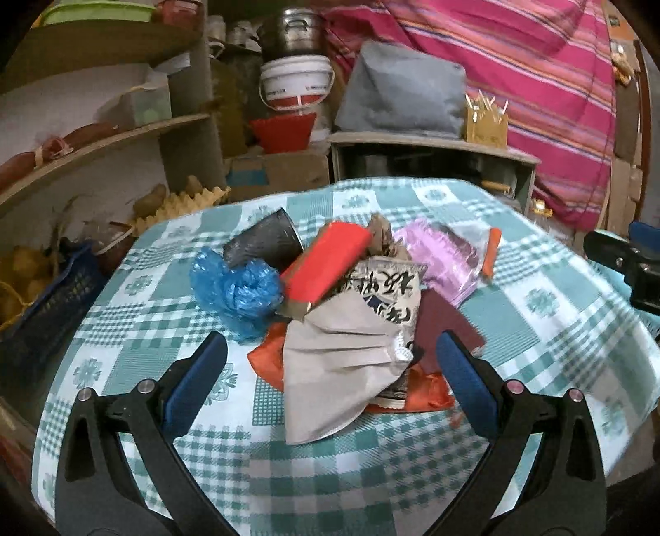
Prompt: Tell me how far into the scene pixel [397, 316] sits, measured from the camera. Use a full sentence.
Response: The z-distance from the camera to pixel [397, 316] is 16.4 cm.

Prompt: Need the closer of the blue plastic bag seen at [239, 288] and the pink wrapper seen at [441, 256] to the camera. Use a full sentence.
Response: Comparing the blue plastic bag seen at [239, 288] and the pink wrapper seen at [441, 256], the smaller distance from the camera belongs to the blue plastic bag.

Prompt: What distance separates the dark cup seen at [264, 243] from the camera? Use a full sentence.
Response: Seen from the camera, the dark cup seen at [264, 243] lies at a depth of 23.6 cm.

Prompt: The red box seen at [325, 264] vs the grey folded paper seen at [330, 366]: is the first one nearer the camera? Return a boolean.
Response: False

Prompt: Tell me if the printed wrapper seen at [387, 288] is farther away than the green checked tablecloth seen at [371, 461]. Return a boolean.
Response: True

